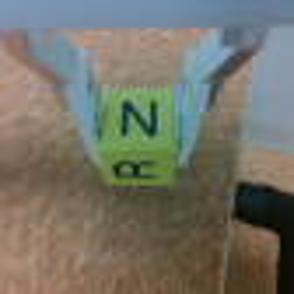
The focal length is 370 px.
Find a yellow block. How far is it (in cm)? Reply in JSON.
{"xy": [138, 141], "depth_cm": 17.4}
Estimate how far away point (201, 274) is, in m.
0.18
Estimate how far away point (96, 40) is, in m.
0.28
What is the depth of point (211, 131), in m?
0.23
